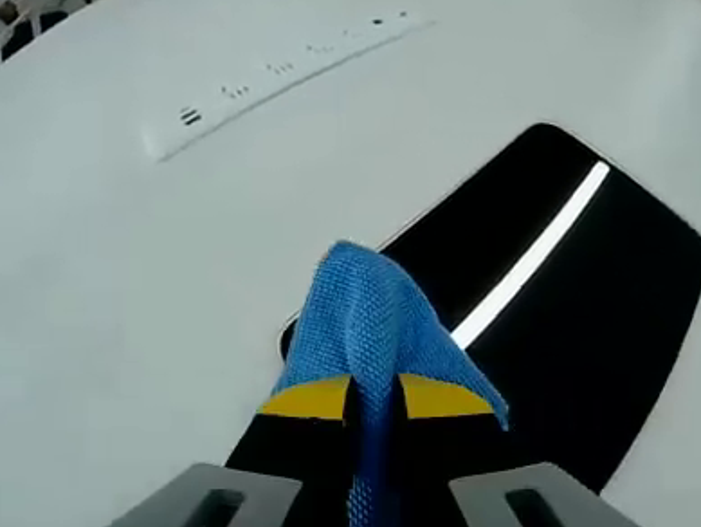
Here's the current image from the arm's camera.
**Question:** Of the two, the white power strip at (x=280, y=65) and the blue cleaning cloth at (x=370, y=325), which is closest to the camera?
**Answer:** It's the blue cleaning cloth.

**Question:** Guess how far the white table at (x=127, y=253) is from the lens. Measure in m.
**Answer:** Roughly 0.204m from the viewpoint.

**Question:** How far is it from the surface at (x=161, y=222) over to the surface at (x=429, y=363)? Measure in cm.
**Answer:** That's roughly 17.7cm.

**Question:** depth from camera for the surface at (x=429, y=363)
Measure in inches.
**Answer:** I'd estimate 4.9in.

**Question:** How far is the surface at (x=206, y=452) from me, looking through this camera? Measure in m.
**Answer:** 0.151m or so.

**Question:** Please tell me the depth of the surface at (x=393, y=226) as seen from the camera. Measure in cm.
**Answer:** Around 19.9cm.

